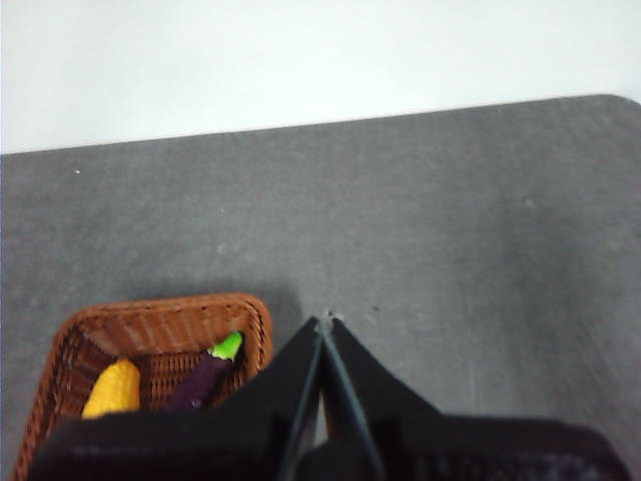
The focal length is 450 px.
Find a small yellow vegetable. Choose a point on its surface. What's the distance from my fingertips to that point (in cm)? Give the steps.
Where the fingertips would meet: pixel (328, 326), depth ≈ 13.4 cm
Small yellow vegetable: pixel (116, 388), depth ≈ 38.7 cm
Forward = object depth − fingertip depth = 38.7 − 13.4 = 25.3 cm
Right of the fingertips ≈ -18.0 cm
Down from the fingertips ≈ 10.1 cm
Total distance = √(forward² + right² + down²) = √(25.3² + (-18.0)² + 10.1²) = 32.7 cm
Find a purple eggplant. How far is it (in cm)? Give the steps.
Pixel: (194, 393)
Edges: (197, 365), (221, 385)
Size in the image = √((221 − 197)² + (385 − 365)²) = 31 px
True size ≈ 2.8 cm
Depth = focal length × true size / size in the image = 450 × 2.8 / 31 = 40.6 cm
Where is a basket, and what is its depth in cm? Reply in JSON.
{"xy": [163, 335], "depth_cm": 42.8}
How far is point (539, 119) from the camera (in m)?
0.59
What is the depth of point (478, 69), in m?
0.55
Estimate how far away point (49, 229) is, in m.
0.55
